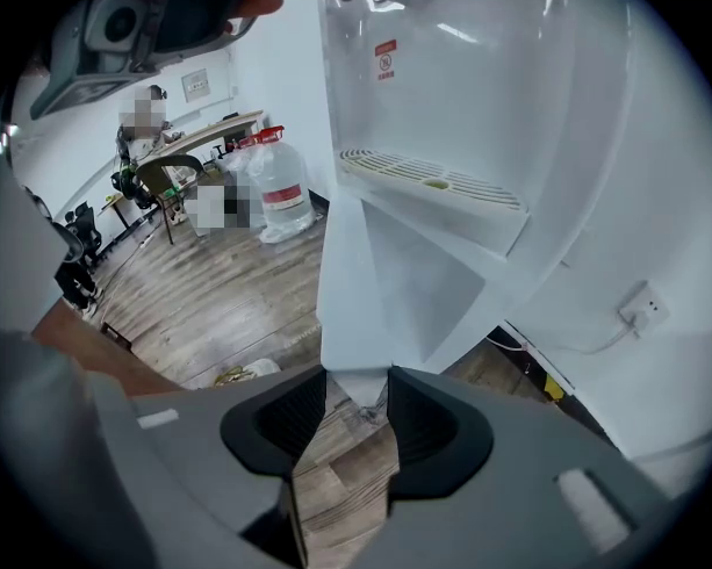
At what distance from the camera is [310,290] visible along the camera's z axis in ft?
2.016

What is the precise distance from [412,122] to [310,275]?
0.598m

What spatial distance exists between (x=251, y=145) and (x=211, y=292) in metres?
0.773

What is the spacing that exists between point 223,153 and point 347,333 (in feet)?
12.767

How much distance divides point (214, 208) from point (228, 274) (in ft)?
1.847

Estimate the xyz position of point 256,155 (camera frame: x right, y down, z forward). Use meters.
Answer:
(-0.451, -0.582, 0.620)

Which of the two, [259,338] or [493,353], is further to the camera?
[259,338]

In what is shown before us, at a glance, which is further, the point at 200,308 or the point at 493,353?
the point at 200,308

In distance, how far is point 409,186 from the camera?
0.365ft

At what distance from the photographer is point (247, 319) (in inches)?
21.46

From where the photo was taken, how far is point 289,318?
0.542 meters

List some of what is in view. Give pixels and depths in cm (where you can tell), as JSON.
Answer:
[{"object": "wall socket", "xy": [641, 305]}, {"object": "drip tray", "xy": [432, 182], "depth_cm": 10.7}]

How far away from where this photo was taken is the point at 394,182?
4.69 inches

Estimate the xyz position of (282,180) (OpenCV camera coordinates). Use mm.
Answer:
(-327, -464, 684)

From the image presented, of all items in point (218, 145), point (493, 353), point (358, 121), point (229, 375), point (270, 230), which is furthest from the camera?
point (218, 145)

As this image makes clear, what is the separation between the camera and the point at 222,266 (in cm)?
75.3

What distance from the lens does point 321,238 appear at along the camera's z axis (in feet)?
2.724

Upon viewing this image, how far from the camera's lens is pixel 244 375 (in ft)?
1.163
